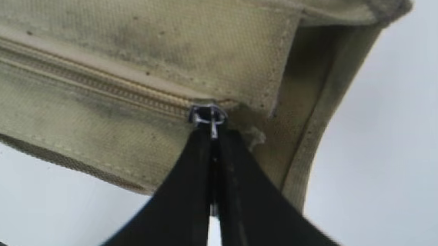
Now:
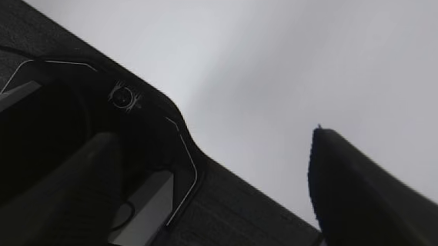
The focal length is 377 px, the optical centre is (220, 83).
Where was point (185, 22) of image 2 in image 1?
out of view
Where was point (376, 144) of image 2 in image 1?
out of view
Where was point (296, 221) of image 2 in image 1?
out of view
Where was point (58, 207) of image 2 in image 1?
on the gripper
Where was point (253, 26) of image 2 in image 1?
out of view
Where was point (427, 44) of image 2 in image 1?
out of view
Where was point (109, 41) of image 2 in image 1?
out of view
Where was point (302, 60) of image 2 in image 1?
out of view
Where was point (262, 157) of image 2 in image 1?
out of view
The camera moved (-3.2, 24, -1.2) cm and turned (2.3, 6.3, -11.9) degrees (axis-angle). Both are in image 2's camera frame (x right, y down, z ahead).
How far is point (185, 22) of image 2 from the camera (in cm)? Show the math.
Match in image 1: out of view, so can't triangulate
Depth ~ 32.1 cm
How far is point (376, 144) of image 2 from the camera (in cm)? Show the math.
Match in image 1: out of view, so can't triangulate
Depth ~ 31.3 cm
